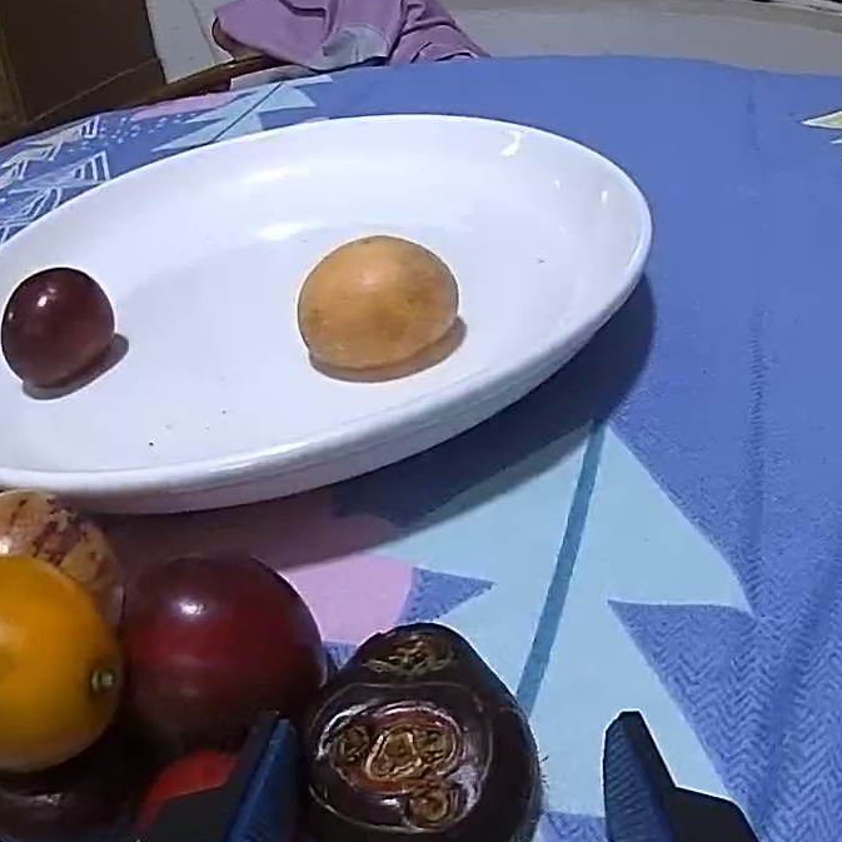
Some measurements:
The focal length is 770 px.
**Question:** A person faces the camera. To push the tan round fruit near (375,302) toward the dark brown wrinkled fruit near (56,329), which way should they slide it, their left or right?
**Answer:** Right

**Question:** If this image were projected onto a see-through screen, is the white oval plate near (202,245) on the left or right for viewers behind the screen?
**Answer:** Right

